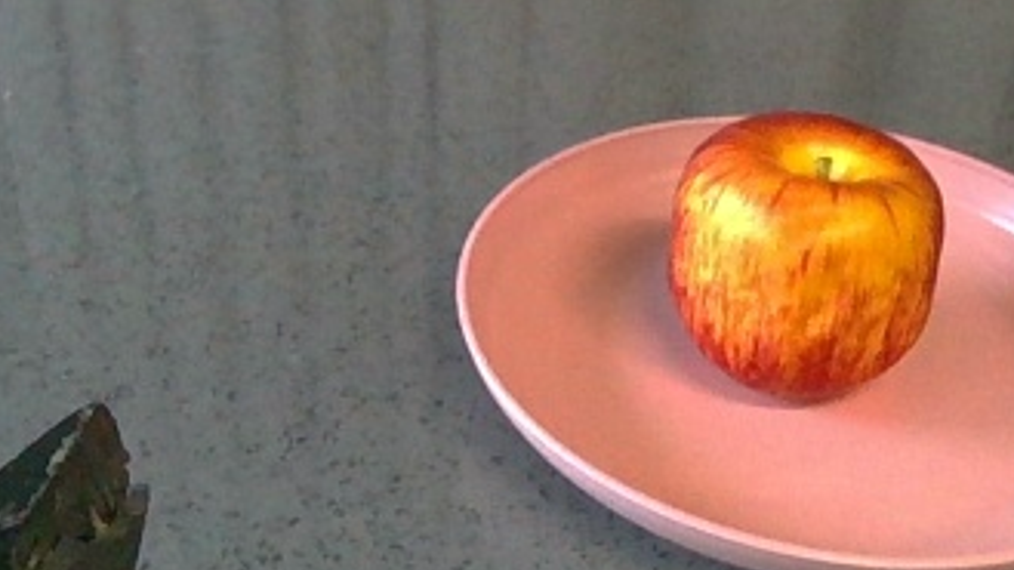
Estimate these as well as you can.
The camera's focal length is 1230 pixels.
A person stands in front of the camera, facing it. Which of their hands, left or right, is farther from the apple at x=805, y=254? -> right
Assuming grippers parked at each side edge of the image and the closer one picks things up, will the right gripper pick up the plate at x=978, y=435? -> yes
